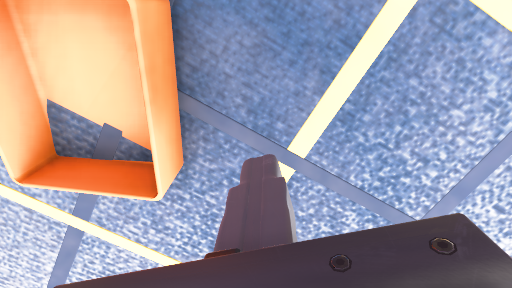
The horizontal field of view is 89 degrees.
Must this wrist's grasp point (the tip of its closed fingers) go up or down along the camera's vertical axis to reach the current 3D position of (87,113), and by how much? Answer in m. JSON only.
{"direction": "up", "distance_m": 0.042}

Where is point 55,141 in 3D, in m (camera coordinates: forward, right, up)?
(0.231, -0.178, 0.002)

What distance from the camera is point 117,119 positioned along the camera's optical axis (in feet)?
0.717

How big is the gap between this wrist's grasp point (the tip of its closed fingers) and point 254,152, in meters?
0.072

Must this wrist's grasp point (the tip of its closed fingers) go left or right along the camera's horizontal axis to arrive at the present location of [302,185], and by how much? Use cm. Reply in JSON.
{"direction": "right", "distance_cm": 3.8}

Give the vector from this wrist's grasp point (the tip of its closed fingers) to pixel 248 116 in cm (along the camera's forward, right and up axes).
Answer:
(5.9, -1.0, 3.9)

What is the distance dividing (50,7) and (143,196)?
14.8 cm

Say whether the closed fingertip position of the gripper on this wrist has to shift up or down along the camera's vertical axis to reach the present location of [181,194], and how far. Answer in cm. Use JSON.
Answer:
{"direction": "down", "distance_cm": 3.2}

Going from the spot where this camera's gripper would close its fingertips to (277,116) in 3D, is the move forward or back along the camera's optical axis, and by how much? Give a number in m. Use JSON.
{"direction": "forward", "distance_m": 0.058}

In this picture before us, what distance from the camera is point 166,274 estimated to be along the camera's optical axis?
2.64 inches

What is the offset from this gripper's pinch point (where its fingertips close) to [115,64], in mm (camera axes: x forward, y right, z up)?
(41, -110, 76)

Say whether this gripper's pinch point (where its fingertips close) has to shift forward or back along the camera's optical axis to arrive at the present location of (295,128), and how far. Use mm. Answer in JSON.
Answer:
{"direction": "forward", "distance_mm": 62}

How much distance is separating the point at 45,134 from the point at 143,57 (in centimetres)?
14.5

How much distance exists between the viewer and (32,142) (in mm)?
211

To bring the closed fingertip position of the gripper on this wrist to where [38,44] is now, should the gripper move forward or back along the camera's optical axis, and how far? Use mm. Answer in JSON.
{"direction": "forward", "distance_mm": 40}

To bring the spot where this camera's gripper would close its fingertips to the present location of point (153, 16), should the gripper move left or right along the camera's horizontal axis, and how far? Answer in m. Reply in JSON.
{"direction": "left", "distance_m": 0.065}

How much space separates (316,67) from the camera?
19.8 cm

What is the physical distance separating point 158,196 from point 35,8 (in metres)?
0.158

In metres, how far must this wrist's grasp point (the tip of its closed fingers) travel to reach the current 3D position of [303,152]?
0.079

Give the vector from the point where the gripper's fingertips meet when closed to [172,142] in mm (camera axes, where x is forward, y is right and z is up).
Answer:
(47, -69, 17)
